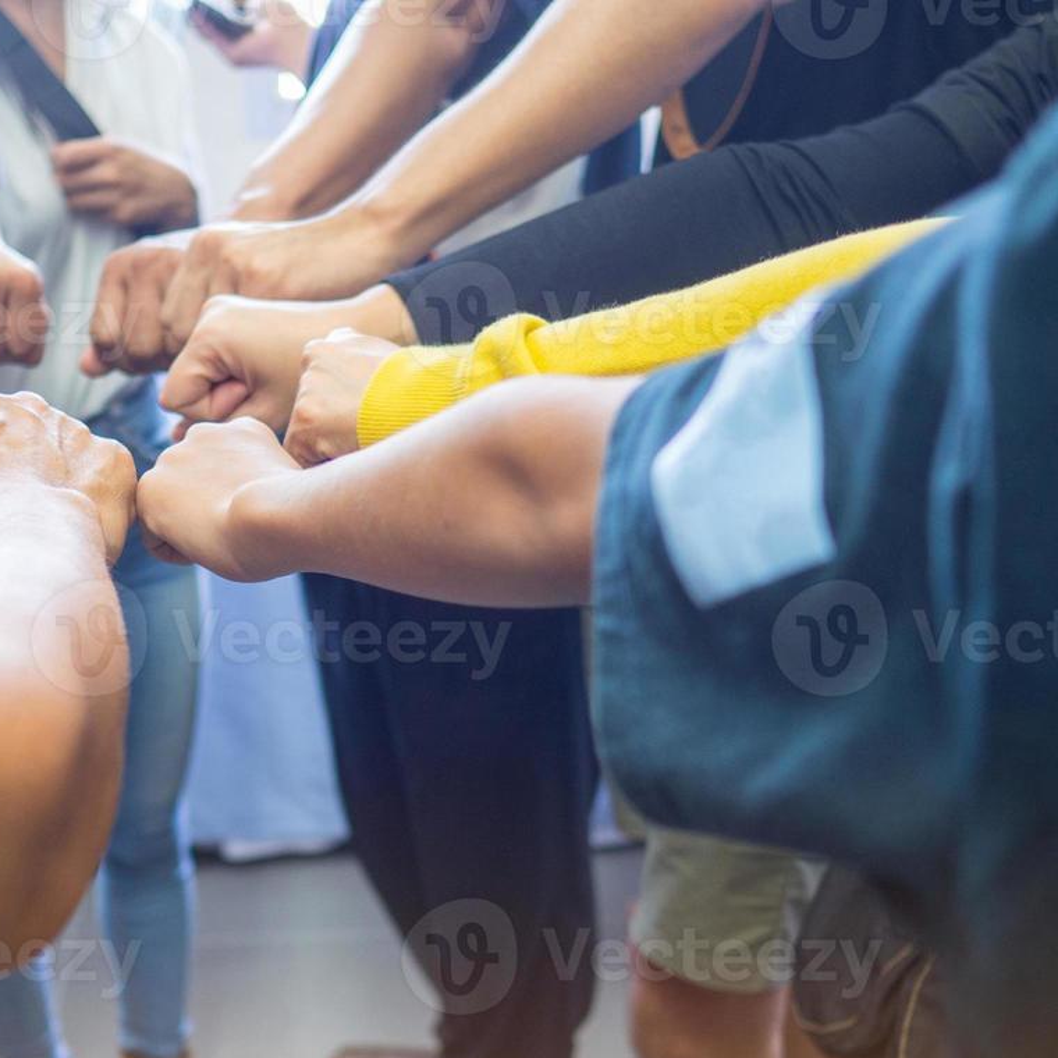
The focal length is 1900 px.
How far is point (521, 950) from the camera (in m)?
2.062
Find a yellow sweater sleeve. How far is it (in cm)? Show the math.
Pixel: (616, 333)
Edge pixels: (364, 404), (937, 224)
Size in the image = √((937 − 364)² + (404 − 224)²) = 601 px
Physical size ≈ 40.5 cm
Distance from the camera = focal length × physical size / size in the image = 1900 × 40.5 / 601 = 128.0 cm
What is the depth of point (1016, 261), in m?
0.944
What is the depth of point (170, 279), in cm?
158.4
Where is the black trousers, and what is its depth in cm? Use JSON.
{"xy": [475, 844], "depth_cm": 204.8}
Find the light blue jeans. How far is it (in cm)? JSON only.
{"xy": [138, 823], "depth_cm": 207.0}
